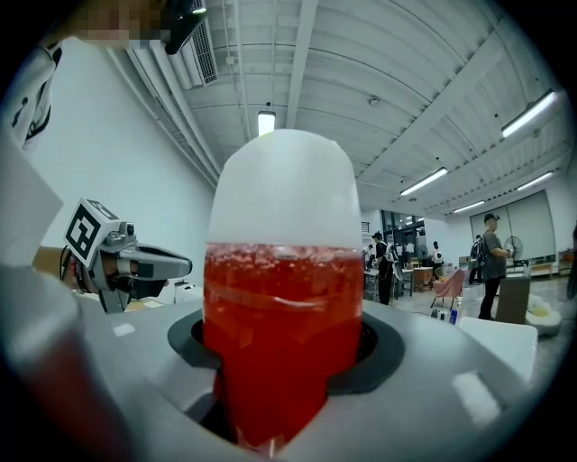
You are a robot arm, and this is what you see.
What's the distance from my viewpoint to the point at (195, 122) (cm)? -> 120.6 cm.
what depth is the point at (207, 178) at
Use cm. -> 230.1 cm.
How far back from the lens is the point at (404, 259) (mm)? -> 5484 mm.
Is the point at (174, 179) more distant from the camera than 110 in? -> Nope.
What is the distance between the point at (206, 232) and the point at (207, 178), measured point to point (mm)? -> 1147 mm.
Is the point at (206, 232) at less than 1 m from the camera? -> Nope.
